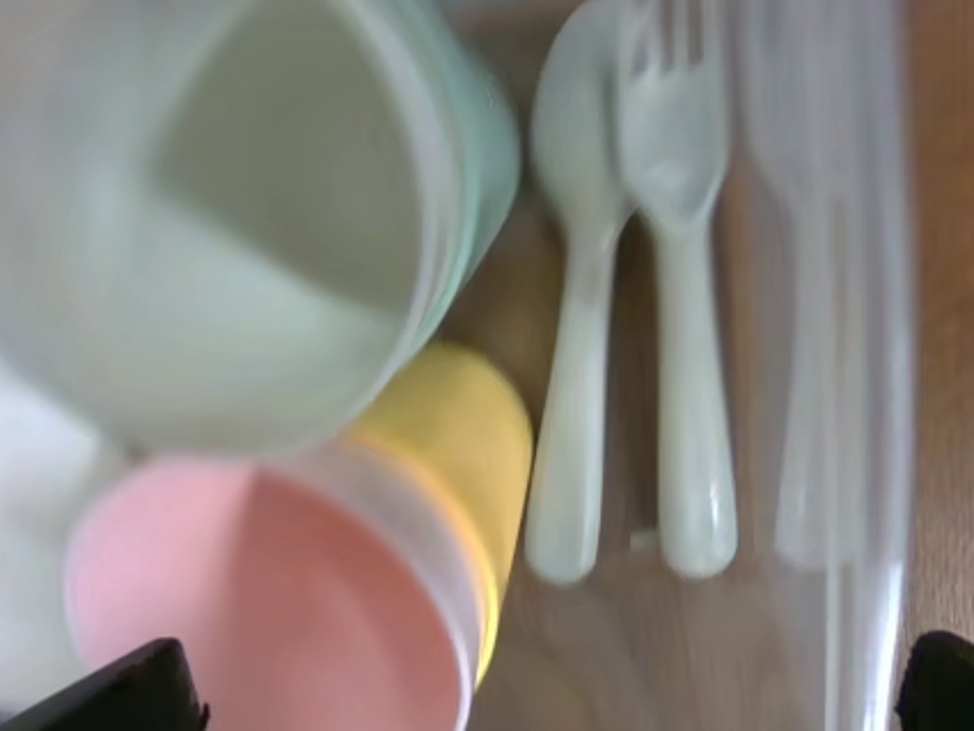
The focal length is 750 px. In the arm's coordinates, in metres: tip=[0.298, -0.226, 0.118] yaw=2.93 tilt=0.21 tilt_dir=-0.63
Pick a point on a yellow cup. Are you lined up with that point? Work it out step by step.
Yellow cup: at (448, 422)
Spot straight below the gripper: (643, 373)
Error right in the picture: about -0.035 m
Error up in the picture: about 0.008 m (as if seen from straight overhead; perspective puts the point's pixel below the landing spot)
Picture right, in the arm's axes = (cos(yaw), sin(yaw)) = (cos(2.93), sin(2.93)) = (-0.978, 0.210)
Picture up, in the arm's axes = (-sin(yaw), cos(yaw)) = (-0.210, -0.978)
Move = error right * picture right + error up * picture up = -0.035 * (-0.978, 0.210) + 0.008 * (-0.210, -0.978) = (0.033, -0.015) m
Goal = tip + move = (0.298, -0.226) + (0.033, -0.015) = (0.331, -0.241) m
Distance to move = sqrt(0.033^2 + (-0.015)^2) = 0.036 m
Lined up (within 0.02 m)? 0.036 >= 0.02, so no
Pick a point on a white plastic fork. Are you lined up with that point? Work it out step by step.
White plastic fork: at (672, 115)
Spot straight below the gripper: (643, 373)
Error right in the picture: about 0.005 m
Error up in the picture: about 0.069 m
Picture right, in the arm's axes = (cos(yaw), sin(yaw)) = (cos(2.93), sin(2.93)) = (-0.978, 0.210)
Picture up, in the arm's axes = (-sin(yaw), cos(yaw)) = (-0.210, -0.978)
Move = error right * picture right + error up * picture up = 0.005 * (-0.978, 0.210) + 0.069 * (-0.210, -0.978) = (-0.019, -0.066) m
Goal = tip + move = (0.298, -0.226) + (-0.019, -0.066) = (0.279, -0.292) m
Distance to move = sqrt((-0.019)^2 + (-0.066)^2) = 0.069 m
Lined up (within 0.02 m)? 0.069 >= 0.02, so no
